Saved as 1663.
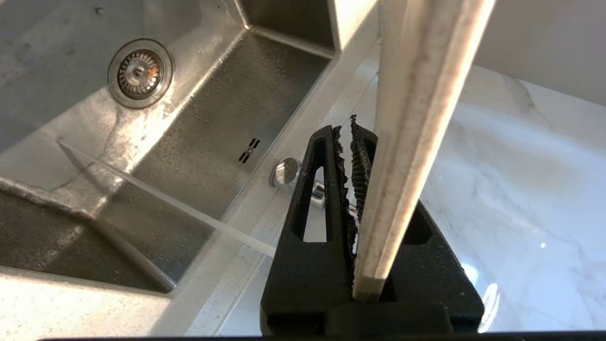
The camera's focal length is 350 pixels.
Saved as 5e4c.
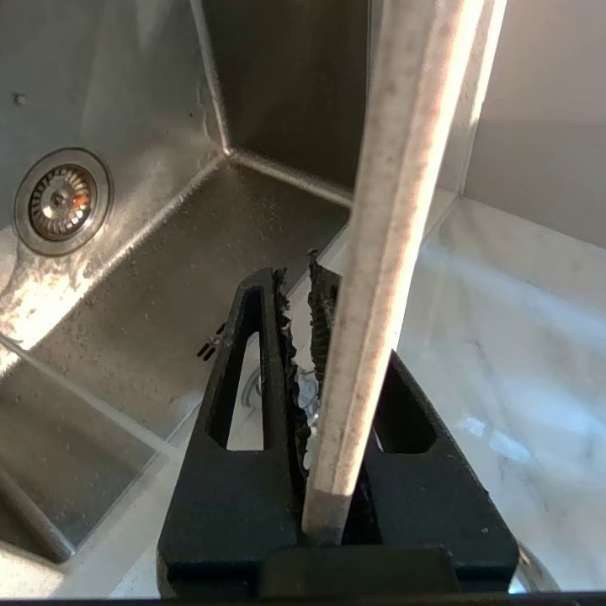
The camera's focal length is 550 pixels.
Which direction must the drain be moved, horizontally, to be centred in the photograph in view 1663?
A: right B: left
A: right
